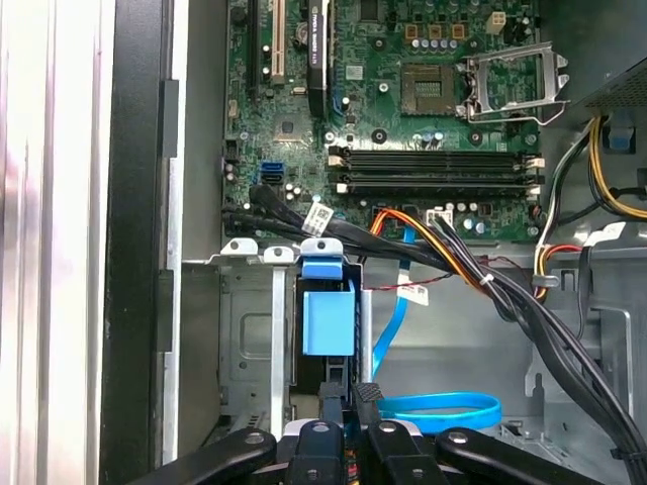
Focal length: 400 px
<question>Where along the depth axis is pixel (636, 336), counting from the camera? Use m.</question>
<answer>about 0.21m</answer>
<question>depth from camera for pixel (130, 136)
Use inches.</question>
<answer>about 6in</answer>
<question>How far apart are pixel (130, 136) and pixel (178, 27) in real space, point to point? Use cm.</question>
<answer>about 5cm</answer>
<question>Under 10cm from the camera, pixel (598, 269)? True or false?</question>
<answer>false</answer>
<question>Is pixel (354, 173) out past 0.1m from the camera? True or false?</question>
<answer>true</answer>
